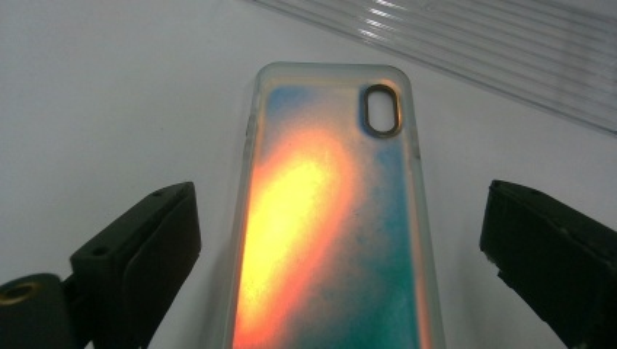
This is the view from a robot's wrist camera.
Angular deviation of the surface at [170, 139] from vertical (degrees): 90
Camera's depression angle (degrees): 63
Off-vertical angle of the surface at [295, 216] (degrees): 90
